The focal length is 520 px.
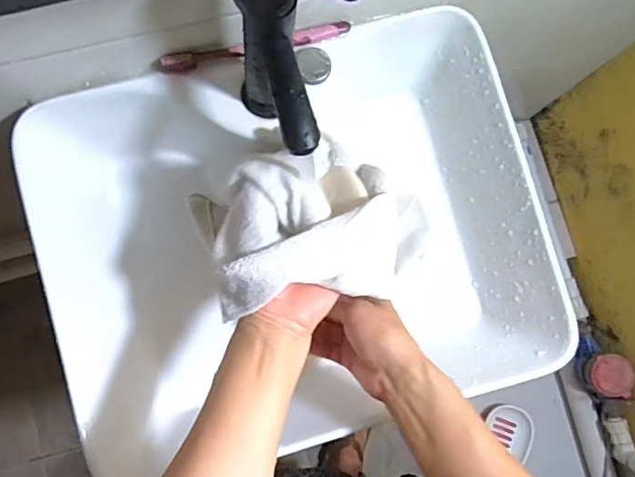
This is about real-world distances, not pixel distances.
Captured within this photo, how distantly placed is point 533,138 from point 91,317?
1026 mm

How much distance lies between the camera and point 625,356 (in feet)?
3.454

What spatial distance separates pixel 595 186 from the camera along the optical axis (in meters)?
1.057

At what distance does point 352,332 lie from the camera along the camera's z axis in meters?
0.447

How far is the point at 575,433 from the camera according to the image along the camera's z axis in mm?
1164

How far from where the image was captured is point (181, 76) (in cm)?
49.9

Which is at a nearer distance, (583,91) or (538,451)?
(583,91)

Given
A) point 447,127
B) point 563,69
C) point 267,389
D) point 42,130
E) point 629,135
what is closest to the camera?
point 267,389

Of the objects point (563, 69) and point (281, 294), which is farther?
point (563, 69)

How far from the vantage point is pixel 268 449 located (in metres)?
0.361

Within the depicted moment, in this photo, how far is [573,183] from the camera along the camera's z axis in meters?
1.130

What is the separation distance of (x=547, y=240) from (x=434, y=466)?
0.249 metres

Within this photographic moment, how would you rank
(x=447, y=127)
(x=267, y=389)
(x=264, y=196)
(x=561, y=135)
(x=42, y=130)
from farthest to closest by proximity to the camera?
1. (x=561, y=135)
2. (x=447, y=127)
3. (x=42, y=130)
4. (x=264, y=196)
5. (x=267, y=389)

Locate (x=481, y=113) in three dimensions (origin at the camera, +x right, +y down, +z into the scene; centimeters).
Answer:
(17.0, -13.0, 54.8)

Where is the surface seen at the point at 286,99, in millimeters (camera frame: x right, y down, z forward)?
(-22, -99, 374)

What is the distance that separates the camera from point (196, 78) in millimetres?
501

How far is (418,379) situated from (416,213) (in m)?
0.244

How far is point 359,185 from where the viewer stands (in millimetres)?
441

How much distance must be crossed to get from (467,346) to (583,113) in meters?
0.696

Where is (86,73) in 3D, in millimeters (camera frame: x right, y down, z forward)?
(-212, -152, 480)

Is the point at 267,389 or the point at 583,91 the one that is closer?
the point at 267,389

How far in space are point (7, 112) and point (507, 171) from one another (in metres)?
0.492
